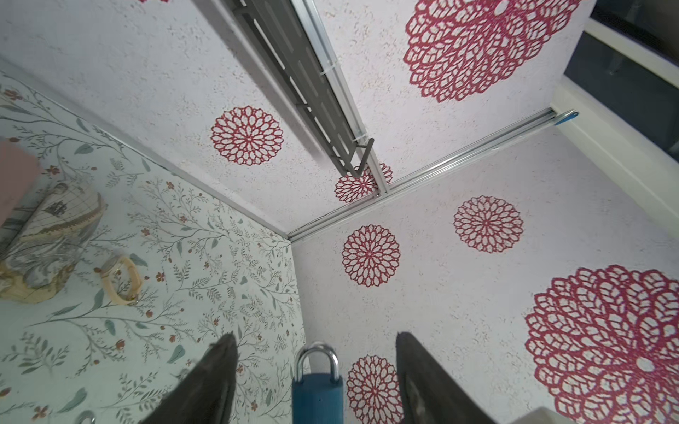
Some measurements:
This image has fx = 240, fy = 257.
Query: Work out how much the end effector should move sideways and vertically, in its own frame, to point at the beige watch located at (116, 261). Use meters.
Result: left by 0.296 meters / down by 0.134 meters
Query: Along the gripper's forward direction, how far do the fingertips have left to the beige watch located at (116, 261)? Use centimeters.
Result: 22.5 centimeters
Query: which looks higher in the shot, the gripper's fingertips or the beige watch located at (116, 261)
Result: the beige watch located at (116, 261)
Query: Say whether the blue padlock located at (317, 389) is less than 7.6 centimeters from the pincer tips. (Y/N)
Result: Y
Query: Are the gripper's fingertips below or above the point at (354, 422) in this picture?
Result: above
